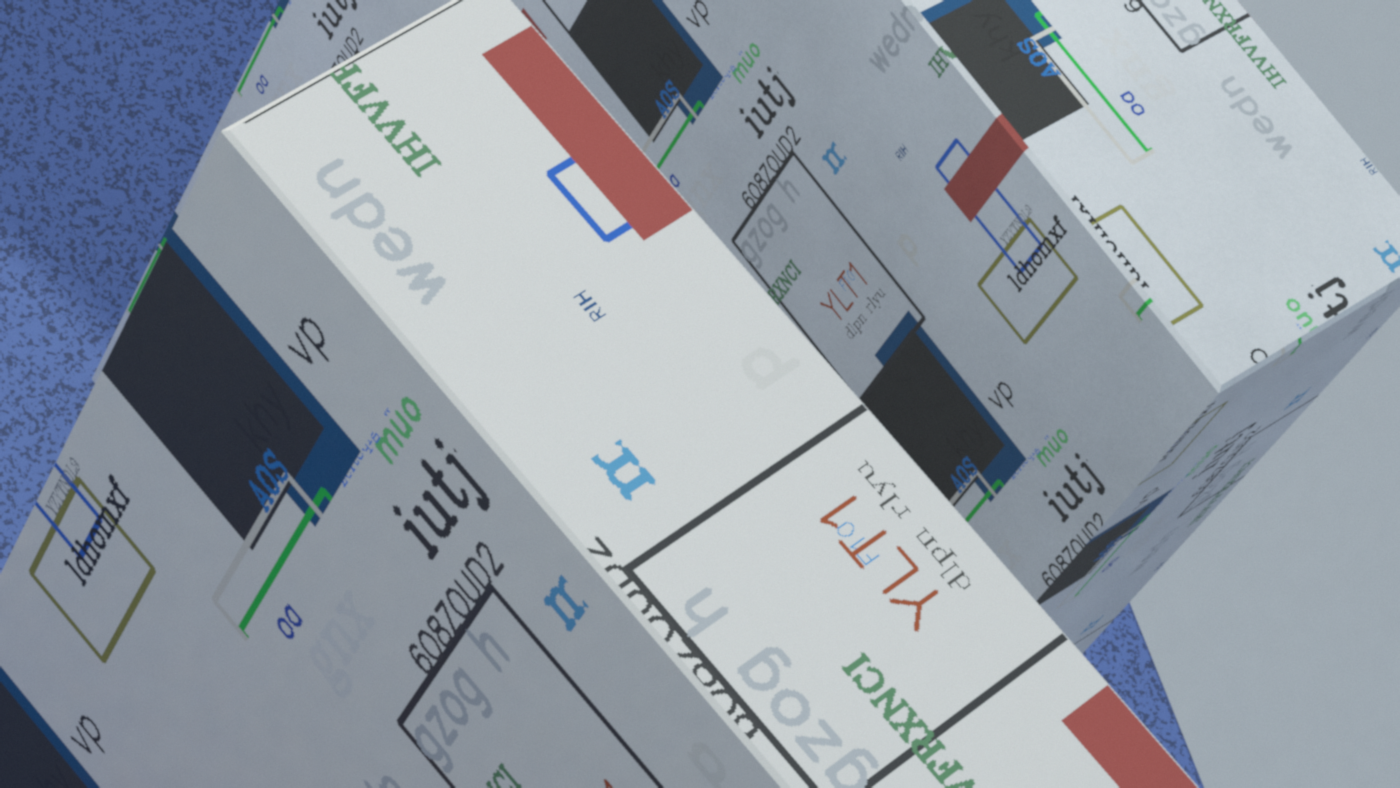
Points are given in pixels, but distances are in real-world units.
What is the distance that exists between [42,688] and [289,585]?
92 millimetres

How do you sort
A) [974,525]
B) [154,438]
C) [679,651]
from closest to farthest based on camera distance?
[679,651] < [154,438] < [974,525]

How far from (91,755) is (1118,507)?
0.184 m

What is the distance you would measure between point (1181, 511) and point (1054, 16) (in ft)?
0.337

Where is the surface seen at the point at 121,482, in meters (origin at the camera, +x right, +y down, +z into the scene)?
(-0.094, 0.014, 0.773)

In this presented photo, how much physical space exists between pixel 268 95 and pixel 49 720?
16.1 cm

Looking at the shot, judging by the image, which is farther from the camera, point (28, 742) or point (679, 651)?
point (28, 742)

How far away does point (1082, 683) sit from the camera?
2.324ft

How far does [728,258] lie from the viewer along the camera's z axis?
2.379 feet

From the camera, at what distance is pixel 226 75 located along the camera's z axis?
1.093 meters

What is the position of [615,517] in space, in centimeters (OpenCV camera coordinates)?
(-1.2, 1.8, 69.4)

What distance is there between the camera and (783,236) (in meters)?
0.832

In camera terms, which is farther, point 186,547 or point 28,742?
point 28,742

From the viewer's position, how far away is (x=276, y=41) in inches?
36.50

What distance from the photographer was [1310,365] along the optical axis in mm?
801

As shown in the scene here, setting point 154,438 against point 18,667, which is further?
point 18,667

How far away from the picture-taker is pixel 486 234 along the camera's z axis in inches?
28.00

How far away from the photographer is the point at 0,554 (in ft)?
3.309

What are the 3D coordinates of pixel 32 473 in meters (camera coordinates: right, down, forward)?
(-0.144, 0.017, 1.021)

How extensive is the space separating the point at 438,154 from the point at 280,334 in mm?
36

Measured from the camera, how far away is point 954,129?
0.786 meters

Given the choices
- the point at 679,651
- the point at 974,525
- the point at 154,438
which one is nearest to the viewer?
the point at 679,651

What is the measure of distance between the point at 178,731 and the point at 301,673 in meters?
0.046
